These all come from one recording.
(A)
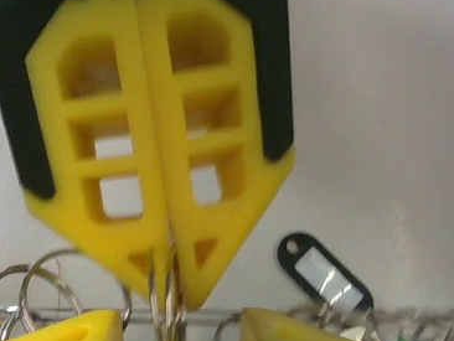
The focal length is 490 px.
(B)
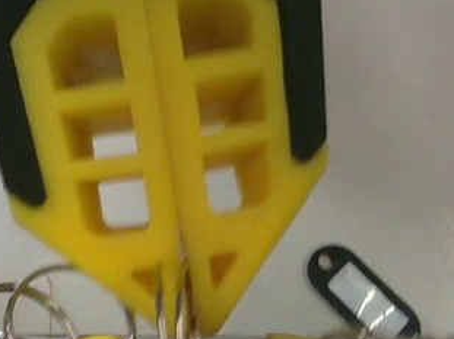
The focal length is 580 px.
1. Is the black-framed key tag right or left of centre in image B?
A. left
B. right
B.
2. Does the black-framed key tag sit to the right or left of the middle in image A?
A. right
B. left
A.
